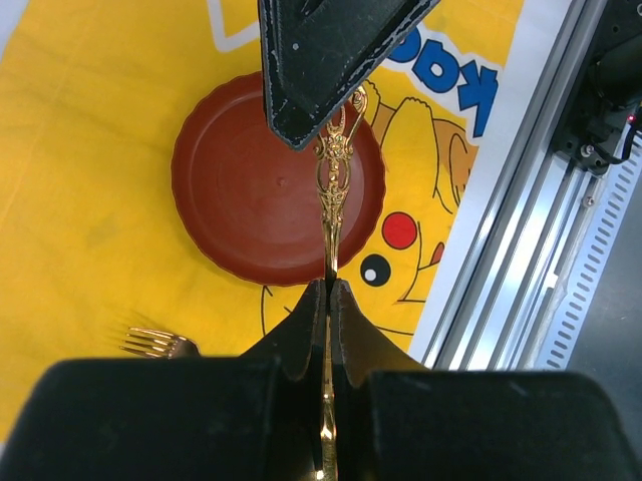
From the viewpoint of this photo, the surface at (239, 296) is 32.7 cm away.
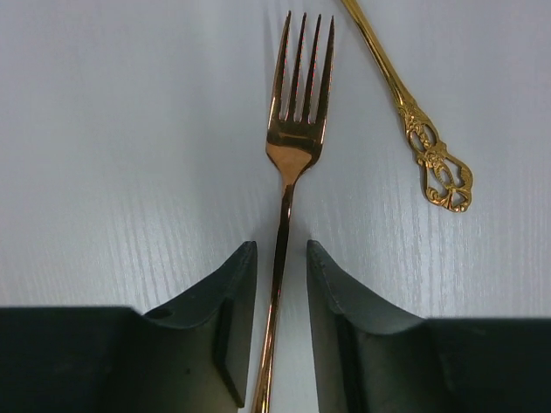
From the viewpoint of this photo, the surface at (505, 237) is 14.4 cm away.
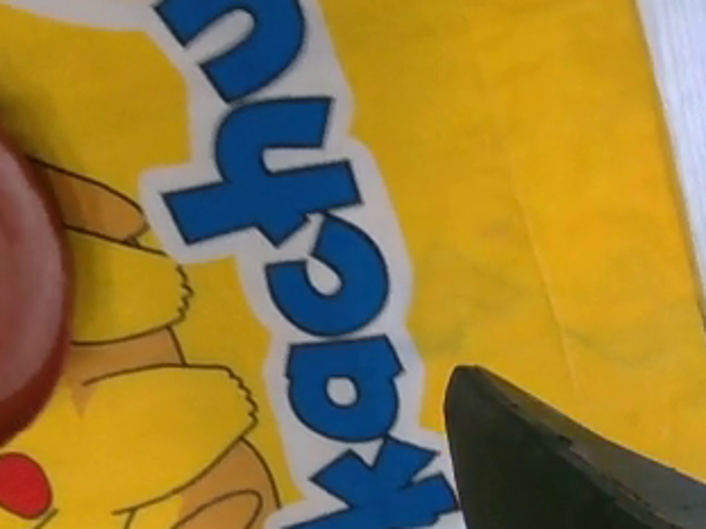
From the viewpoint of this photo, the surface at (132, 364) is 34.4 cm away.
